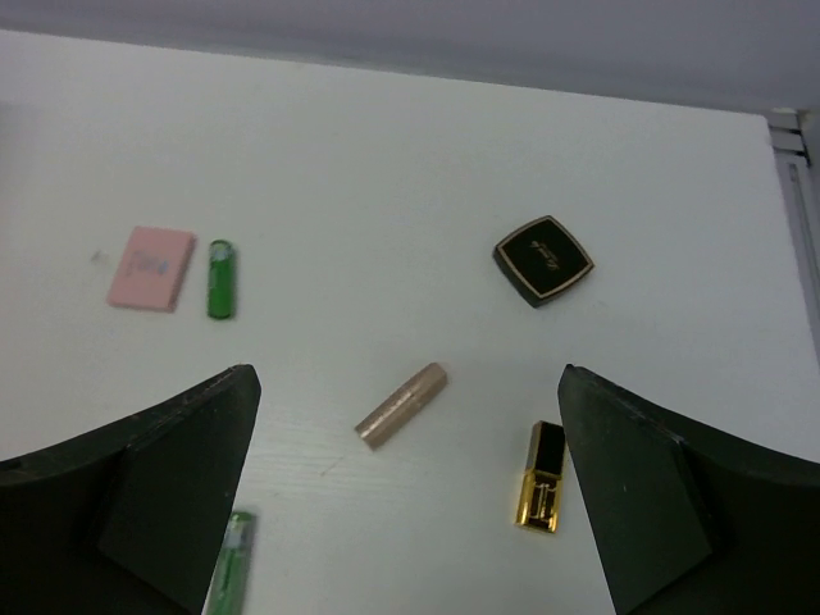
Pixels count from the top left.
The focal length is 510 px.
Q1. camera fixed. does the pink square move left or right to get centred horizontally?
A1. right

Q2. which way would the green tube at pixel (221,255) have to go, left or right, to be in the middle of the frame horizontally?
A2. right

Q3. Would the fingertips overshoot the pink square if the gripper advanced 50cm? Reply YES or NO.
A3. YES

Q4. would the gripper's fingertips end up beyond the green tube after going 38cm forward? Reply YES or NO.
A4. YES

